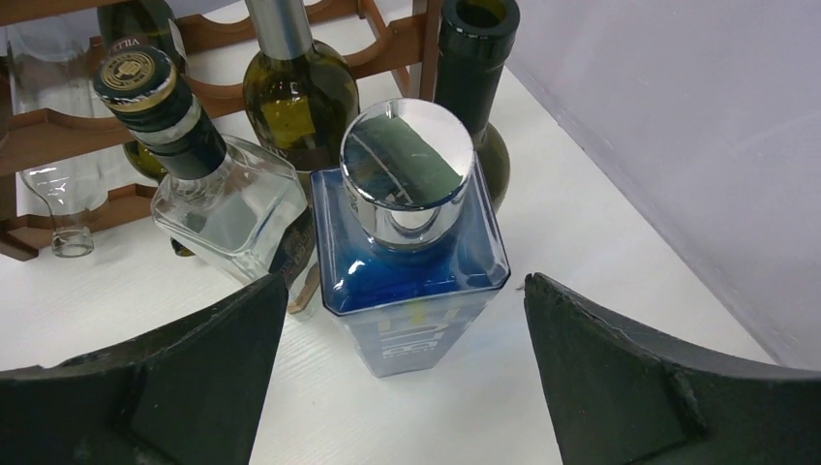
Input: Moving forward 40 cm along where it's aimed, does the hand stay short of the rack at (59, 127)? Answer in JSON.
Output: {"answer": false}
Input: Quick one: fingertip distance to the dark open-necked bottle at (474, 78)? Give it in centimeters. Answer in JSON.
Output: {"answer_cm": 8.4}
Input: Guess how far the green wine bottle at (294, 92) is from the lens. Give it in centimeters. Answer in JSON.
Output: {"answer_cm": 24.3}
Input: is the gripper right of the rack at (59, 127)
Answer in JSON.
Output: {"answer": true}
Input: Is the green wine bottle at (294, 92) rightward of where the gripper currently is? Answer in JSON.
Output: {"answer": false}
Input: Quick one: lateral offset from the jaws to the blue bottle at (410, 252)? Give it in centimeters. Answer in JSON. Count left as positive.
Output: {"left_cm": -0.2}
